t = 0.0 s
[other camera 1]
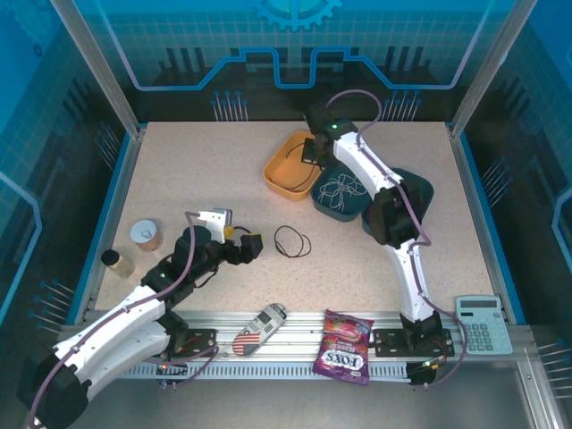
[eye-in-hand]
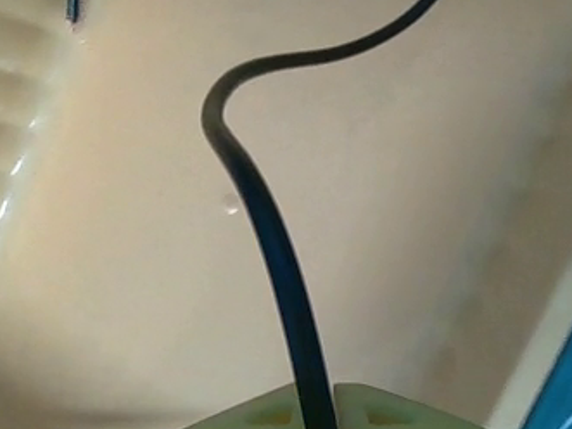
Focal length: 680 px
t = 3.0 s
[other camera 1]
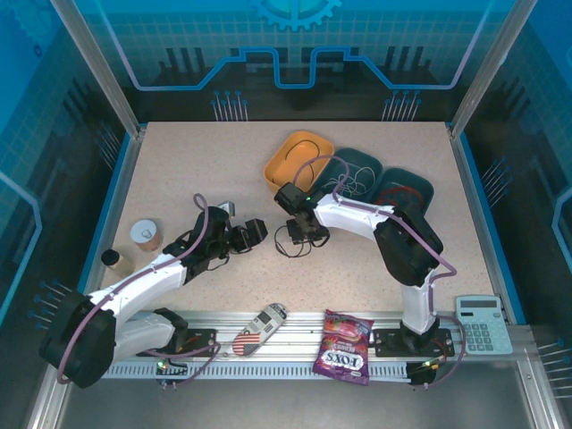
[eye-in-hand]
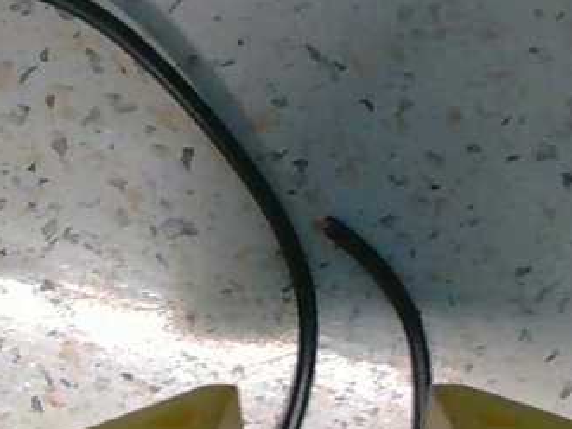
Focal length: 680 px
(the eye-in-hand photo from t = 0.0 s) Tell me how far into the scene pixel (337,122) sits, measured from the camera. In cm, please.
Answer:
18.6 cm.
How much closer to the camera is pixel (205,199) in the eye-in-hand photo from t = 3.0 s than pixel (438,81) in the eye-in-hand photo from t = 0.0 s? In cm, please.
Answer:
6.9 cm.
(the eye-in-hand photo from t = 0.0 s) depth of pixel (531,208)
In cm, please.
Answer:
16.1 cm.
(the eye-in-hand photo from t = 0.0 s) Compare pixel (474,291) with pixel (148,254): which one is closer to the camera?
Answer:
Pixel (474,291).
